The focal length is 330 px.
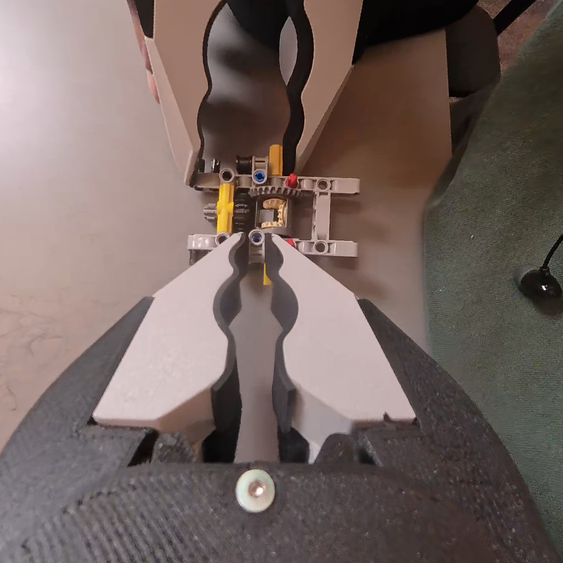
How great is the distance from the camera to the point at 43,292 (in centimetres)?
14.9

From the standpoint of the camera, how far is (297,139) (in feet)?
0.506

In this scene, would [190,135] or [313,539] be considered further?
[190,135]

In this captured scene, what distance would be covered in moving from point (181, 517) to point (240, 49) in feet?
0.727

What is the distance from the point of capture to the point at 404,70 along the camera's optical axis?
213mm

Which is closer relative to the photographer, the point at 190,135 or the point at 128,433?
the point at 128,433

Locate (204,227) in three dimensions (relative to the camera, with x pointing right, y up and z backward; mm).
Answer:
(-43, 30, -172)

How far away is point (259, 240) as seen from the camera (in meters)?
0.156

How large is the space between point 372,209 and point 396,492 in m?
0.168

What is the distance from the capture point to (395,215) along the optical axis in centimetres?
20.2

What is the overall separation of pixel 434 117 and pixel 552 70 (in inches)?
2.56

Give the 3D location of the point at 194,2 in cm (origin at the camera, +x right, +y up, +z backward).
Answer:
(-3.1, 9.8, -10.7)

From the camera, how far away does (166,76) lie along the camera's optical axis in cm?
11.9

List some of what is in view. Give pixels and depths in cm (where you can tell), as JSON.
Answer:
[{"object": "green carpet", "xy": [541, 342], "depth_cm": 15.5}, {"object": "dark grey bevel gear", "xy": [275, 193], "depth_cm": 16.0}, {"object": "yellow axle", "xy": [266, 274]}, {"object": "yellow connector", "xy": [226, 207], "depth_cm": 15.5}, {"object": "black chair caster", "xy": [539, 287], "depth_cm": 15.2}]

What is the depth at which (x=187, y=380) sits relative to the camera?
0.234ft

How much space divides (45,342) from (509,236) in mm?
227

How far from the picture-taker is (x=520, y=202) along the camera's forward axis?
0.160m
